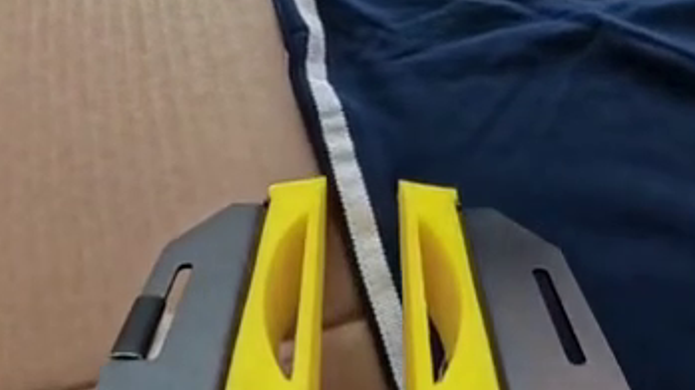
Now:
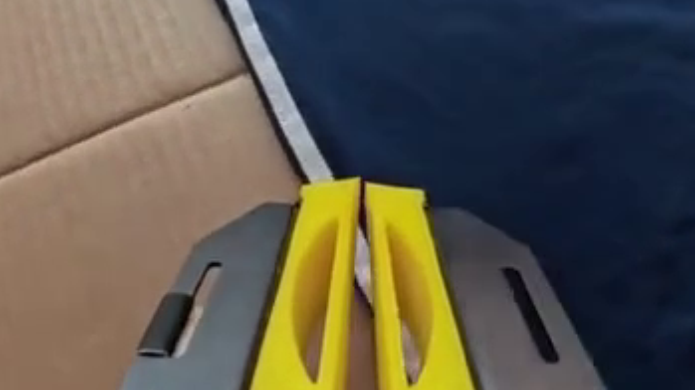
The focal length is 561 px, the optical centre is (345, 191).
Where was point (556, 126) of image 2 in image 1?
out of view
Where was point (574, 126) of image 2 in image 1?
out of view
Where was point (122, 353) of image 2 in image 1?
out of view
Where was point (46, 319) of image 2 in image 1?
out of view
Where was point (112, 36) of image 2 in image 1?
[180, 205]
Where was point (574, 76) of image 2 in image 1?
out of view
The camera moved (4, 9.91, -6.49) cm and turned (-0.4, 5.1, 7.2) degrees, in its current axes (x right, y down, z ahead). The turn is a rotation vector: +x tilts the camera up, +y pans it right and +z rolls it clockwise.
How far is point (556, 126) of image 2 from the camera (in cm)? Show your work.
In image 1: out of view, so can't triangulate
Depth by eye ≈ 27.1 cm
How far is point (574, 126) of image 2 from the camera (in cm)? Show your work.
In image 1: out of view, so can't triangulate
Depth by eye ≈ 27.1 cm
